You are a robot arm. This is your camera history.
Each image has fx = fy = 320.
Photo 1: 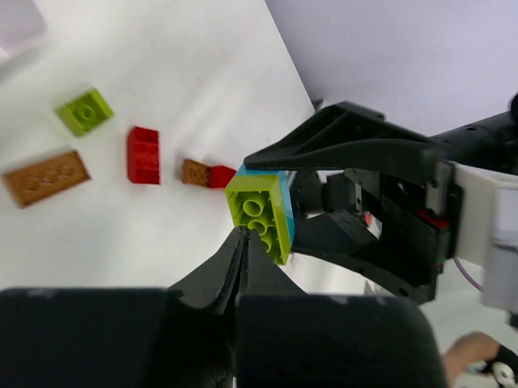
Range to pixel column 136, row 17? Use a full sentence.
The estimated depth of pixel column 136, row 17 from the camera is 14.7 in.
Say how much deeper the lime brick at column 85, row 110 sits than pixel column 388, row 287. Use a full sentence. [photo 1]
The front-to-back separation from pixel column 388, row 287 back to the lime brick at column 85, row 110 is 3.7 in.
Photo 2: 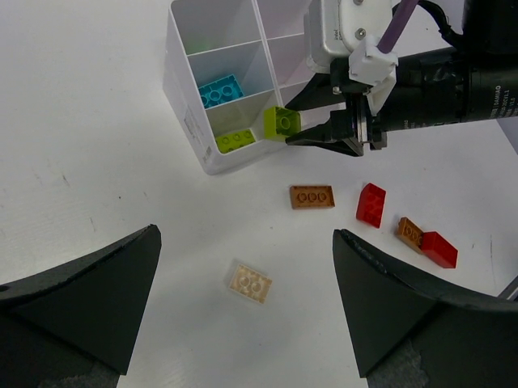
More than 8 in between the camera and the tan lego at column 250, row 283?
Yes.
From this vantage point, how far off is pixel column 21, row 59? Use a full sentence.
Judging by eye, pixel column 21, row 59 is 14.4 in from the camera.
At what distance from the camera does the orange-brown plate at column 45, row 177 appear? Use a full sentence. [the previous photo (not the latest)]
In camera coordinates, the orange-brown plate at column 45, row 177 has a depth of 10.9 in.
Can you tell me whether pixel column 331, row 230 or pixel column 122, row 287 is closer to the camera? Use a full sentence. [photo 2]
Between pixel column 331, row 230 and pixel column 122, row 287, the one that comes first in depth is pixel column 122, row 287.
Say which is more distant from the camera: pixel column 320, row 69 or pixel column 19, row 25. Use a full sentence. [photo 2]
From the camera's viewpoint, the farther of pixel column 320, row 69 and pixel column 19, row 25 is pixel column 19, row 25.
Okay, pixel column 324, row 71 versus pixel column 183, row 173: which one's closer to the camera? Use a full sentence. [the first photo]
Depth-wise, of pixel column 324, row 71 and pixel column 183, row 173, the nearer is pixel column 183, row 173.
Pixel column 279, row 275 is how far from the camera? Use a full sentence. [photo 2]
The estimated depth of pixel column 279, row 275 from the camera is 16.0 in.
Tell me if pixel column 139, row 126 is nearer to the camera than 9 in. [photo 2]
No.
